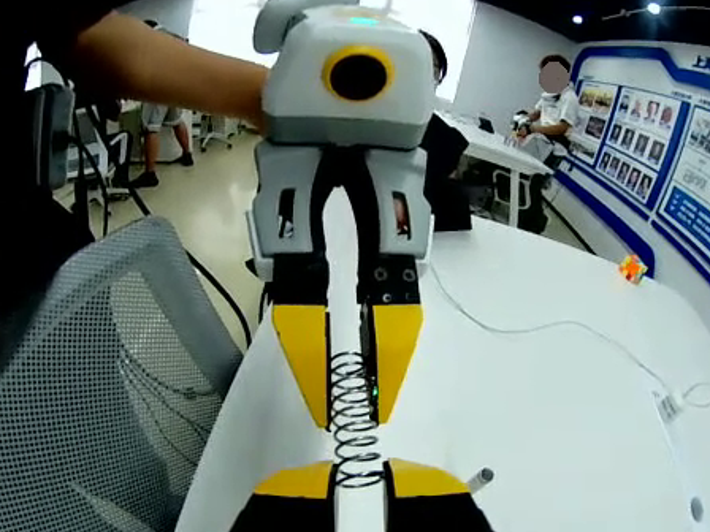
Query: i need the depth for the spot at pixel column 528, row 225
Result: 243.6 cm
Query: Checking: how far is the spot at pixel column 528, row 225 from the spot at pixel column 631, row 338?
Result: 222.3 cm
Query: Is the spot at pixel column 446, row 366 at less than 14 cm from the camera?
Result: nope
